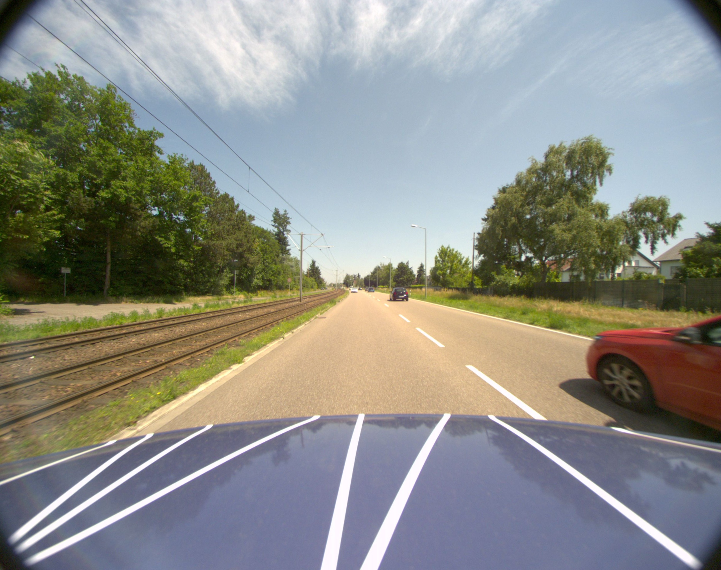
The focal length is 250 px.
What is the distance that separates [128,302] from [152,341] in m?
19.4

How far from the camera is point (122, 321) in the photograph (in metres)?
10.5

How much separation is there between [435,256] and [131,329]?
189ft

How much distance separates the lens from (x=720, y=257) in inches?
559

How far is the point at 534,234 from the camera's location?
72.9ft

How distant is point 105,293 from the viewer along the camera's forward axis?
2219 cm

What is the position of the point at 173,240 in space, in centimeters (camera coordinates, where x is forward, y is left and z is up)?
(2230, 1659, 418)

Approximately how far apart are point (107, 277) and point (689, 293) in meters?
41.1

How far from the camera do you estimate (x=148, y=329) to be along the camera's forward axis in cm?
1026

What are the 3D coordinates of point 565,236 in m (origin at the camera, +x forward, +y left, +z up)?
(19.41, -15.58, 3.96)

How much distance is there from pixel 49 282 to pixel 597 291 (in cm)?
4378

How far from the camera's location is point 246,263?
3620 centimetres

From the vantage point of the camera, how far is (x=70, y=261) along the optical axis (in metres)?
21.4

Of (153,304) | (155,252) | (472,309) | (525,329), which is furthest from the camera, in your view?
(155,252)

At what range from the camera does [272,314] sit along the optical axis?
15.1m

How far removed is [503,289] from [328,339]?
32.0m

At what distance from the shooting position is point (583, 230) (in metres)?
19.3

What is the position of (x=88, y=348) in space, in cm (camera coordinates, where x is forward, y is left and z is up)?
(680, 736, -163)

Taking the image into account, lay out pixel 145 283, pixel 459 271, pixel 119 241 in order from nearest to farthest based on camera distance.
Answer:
pixel 119 241 < pixel 145 283 < pixel 459 271

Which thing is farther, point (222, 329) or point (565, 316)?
point (565, 316)

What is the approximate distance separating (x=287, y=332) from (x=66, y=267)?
78.5 feet

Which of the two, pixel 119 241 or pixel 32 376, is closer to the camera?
pixel 32 376
